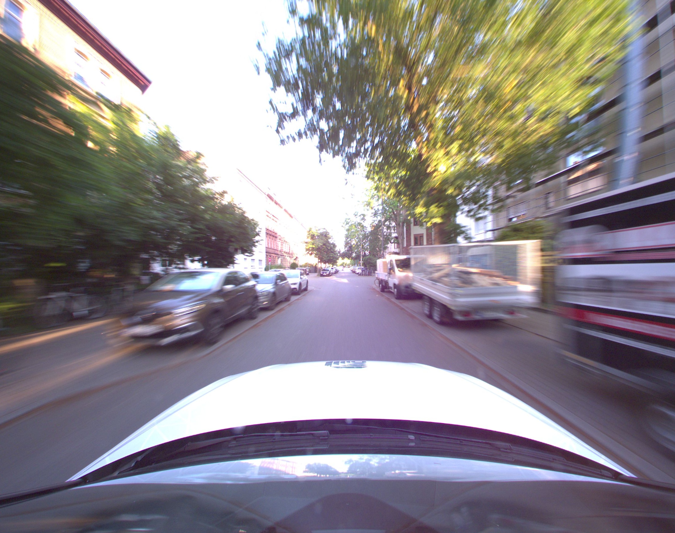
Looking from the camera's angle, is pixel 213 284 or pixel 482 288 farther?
pixel 213 284

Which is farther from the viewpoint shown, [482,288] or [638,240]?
[482,288]

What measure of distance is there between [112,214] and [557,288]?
12875mm

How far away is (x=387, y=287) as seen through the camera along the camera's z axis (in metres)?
15.8

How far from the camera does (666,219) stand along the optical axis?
210cm

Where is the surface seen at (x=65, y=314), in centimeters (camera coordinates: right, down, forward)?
(-735, 129, 670)

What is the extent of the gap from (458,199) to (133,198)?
11.6m

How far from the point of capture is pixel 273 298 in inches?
373

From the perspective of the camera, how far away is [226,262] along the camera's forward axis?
664 inches

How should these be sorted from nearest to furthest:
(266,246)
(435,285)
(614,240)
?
(614,240), (435,285), (266,246)

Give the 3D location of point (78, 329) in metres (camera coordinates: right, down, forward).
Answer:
(-6.65, 1.59, 6.36)

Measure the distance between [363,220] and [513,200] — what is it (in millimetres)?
26673

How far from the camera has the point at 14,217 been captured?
5908 mm

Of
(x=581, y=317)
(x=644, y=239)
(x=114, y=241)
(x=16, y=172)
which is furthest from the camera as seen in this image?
(x=114, y=241)

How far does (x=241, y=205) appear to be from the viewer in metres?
11.7

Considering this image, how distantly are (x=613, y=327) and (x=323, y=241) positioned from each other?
4398cm

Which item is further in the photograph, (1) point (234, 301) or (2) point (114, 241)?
(2) point (114, 241)

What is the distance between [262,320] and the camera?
25.2 ft

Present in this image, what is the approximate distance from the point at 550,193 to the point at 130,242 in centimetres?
2081

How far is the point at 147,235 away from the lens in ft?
28.8

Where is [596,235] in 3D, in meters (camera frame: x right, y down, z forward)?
(2.70, -0.31, 2.68)

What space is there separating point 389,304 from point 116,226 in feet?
33.3

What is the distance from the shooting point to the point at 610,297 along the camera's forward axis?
2.59 meters
